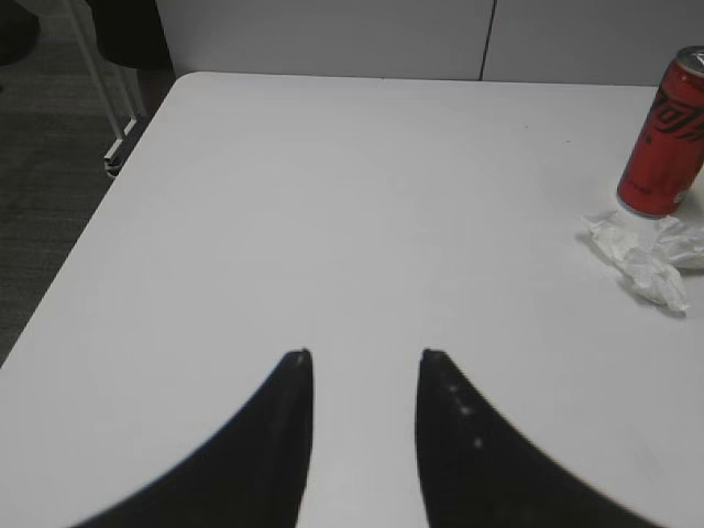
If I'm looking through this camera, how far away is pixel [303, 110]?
The camera is 25.5 inches from pixel [303, 110].
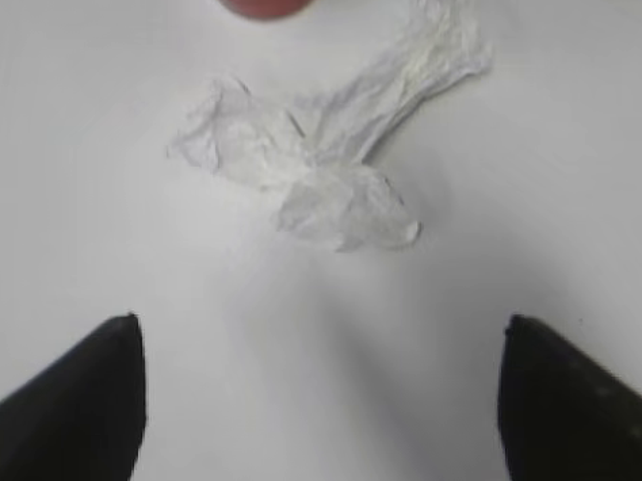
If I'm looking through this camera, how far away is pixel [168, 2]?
The camera is 11.2 inches from pixel [168, 2].
